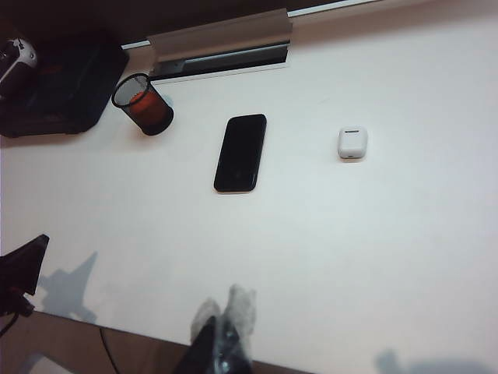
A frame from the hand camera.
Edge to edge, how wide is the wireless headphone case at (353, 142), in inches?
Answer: Approximately 1.8 inches.
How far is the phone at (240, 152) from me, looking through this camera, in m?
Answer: I'd estimate 0.653 meters.
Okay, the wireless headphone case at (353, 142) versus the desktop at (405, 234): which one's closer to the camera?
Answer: The desktop is closer.
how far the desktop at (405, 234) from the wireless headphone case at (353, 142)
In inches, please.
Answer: I'd say 6.5 inches.
